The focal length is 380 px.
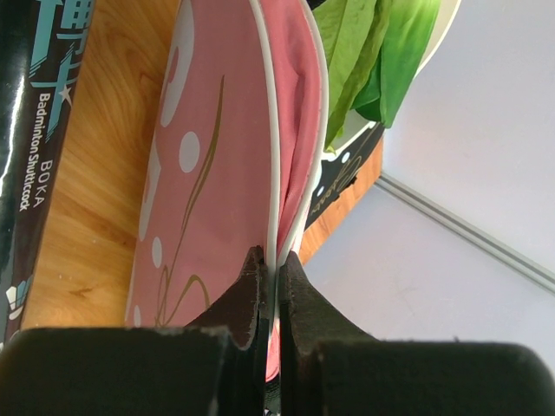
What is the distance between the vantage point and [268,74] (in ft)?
0.402

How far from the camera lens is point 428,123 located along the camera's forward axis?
671mm

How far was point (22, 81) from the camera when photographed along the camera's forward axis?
6.27 inches

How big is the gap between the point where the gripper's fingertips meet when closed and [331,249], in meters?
0.779

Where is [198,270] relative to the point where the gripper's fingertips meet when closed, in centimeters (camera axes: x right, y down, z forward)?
(-3.9, 1.3, 3.8)

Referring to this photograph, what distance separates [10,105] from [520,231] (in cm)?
84.1

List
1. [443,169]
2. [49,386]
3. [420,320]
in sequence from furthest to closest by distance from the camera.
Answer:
[420,320]
[443,169]
[49,386]

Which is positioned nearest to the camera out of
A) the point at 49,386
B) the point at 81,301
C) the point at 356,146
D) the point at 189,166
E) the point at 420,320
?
the point at 49,386

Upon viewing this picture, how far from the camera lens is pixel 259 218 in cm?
12.8

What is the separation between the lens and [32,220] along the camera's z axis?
7.96 inches

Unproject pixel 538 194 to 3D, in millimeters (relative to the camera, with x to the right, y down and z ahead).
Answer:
(440, -23, 626)

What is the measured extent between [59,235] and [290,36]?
0.849ft

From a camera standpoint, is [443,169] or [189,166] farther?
[443,169]

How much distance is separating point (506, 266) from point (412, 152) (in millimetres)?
336

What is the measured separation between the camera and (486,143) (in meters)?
0.614

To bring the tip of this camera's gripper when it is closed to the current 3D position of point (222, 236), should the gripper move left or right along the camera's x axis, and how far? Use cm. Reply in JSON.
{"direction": "left", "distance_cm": 2.3}

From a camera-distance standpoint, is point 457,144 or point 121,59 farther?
point 457,144

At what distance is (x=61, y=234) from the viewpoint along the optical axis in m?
0.299

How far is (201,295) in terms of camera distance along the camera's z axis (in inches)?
7.17

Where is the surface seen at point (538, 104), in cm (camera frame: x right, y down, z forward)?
(34.7, -13.8, 49.4)

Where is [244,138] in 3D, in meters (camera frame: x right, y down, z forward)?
(-0.012, -0.026, 0.138)

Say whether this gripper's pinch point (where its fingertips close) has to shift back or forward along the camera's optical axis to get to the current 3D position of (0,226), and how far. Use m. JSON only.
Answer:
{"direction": "forward", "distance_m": 0.040}

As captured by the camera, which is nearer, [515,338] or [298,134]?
[298,134]

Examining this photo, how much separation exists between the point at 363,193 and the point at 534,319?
0.441m

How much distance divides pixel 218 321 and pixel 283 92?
78 mm

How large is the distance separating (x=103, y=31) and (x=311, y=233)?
57.3 centimetres

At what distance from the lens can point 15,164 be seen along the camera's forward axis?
176mm
